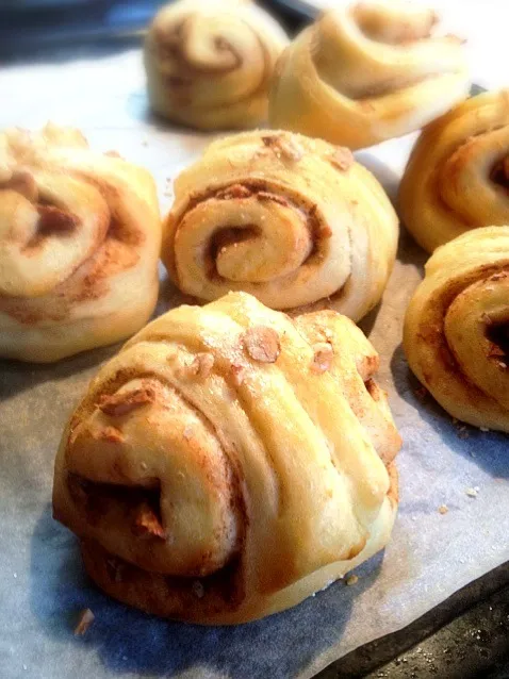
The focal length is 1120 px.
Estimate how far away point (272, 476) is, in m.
0.256
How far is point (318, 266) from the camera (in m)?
0.348
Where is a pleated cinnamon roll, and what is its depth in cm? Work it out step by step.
Pixel: (229, 462)
Endpoints: (82, 545), (373, 382)
Apparent size = sqrt((373 - 82)**2 + (545 - 382)**2) = 334 px
Real size ~ 7.8 cm
Distance = focal length * real size / apparent size = 1120 * 7.8 / 334 = 26.2 cm
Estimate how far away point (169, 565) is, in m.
0.263
